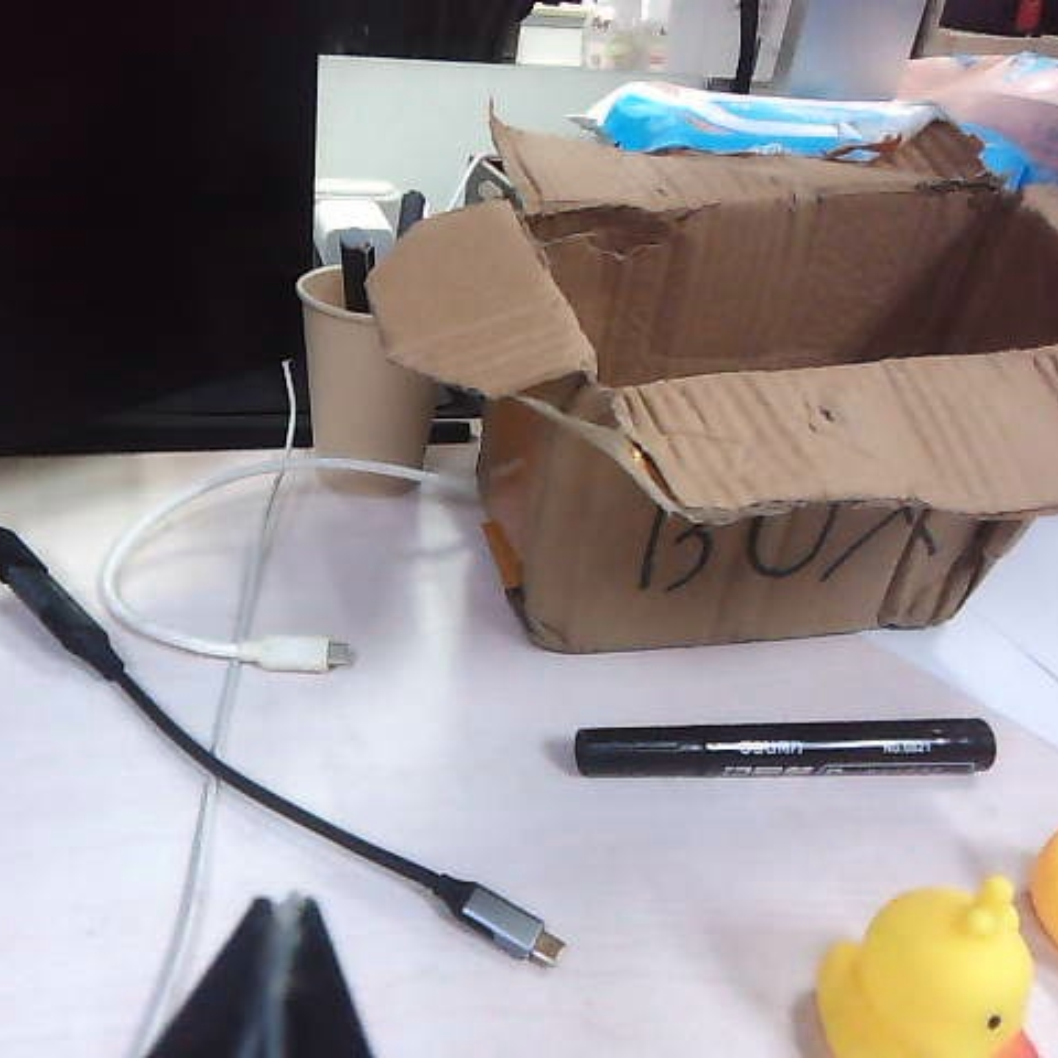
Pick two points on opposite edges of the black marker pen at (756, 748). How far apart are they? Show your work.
Physical size ≈ 14.0 cm
Edge pixels: (574, 751), (995, 746)
Size in pixels = √((995 − 574)² + (751 − 746)²) = 421 px
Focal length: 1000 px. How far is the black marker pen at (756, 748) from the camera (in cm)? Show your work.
Depth = focal length × physical size ÷ size in pixels = 1000 × 14.0 ÷ 421 = 33.3 cm
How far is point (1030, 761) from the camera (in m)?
0.346
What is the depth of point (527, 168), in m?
0.374
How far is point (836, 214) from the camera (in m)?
0.382
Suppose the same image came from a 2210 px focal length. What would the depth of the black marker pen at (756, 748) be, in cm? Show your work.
Depth = focal length × physical size ÷ size in pixels = 2210 × 14.0 ÷ 421 = 73.5 cm
